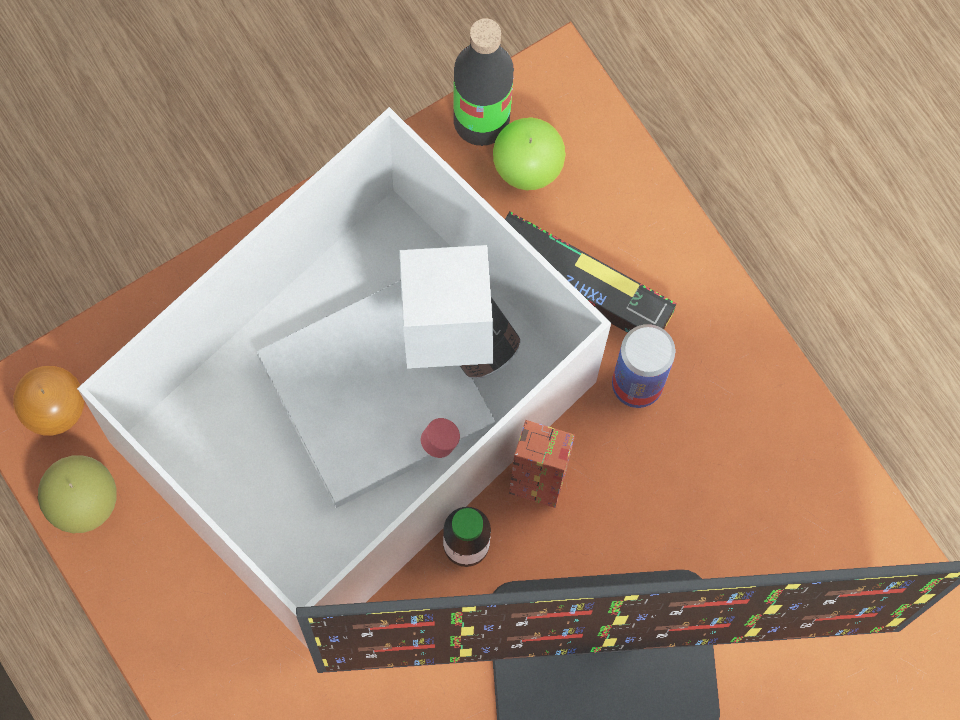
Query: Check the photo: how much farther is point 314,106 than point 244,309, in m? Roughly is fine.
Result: 0.8 m.
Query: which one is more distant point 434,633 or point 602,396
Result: Point 602,396.
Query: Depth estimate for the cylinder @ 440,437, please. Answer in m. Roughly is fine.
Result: 2.3 m.
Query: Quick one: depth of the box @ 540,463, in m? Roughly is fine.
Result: 2.2 m.
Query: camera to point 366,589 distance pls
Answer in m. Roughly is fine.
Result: 2.3 m.
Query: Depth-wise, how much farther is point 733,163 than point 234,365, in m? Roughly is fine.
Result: 0.7 m.
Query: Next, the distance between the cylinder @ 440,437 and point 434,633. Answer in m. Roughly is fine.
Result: 0.3 m.
